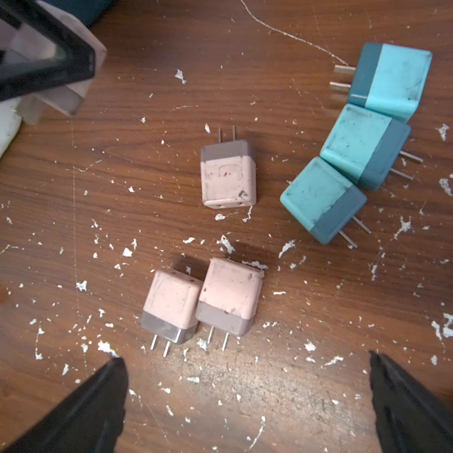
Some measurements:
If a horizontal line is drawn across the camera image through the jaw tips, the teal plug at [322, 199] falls above it.
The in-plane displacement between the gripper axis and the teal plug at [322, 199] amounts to 57 mm right and 27 mm up.
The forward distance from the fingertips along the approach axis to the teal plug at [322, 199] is 102 mm.
